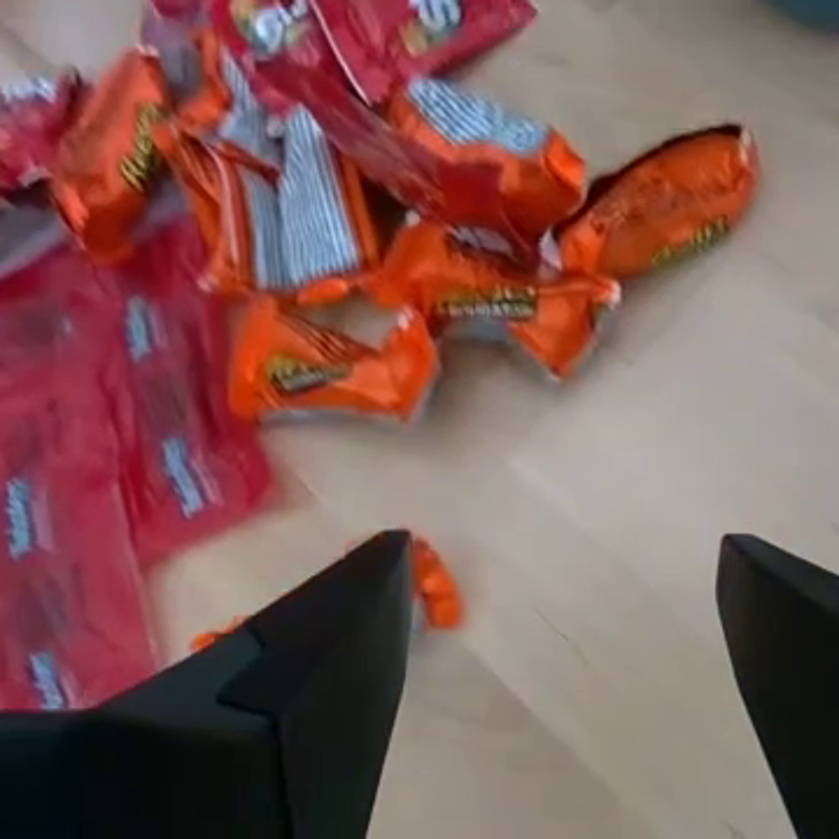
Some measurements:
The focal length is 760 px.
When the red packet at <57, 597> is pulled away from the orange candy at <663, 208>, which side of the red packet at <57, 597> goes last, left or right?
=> right
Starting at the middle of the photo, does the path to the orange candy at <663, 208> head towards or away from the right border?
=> towards
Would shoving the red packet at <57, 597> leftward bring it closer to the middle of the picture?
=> no
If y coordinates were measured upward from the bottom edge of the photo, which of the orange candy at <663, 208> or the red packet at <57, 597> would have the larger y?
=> the orange candy
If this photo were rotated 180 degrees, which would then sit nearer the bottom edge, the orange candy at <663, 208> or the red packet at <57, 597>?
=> the orange candy
